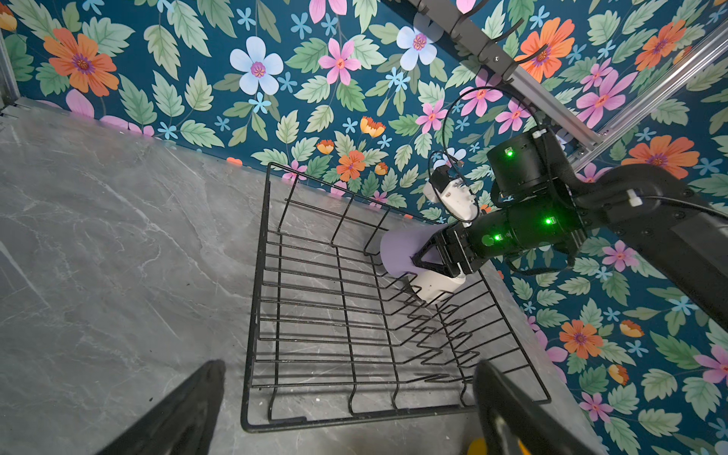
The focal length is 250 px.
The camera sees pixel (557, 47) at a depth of 0.52 m.
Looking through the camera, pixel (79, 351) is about 0.26 m away.
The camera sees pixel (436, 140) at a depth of 0.63 m.
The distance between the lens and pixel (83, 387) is 0.24 m.
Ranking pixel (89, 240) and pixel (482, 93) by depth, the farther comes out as pixel (482, 93).
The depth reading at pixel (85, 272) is 0.30 m.
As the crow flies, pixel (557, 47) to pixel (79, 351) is 0.88 m.
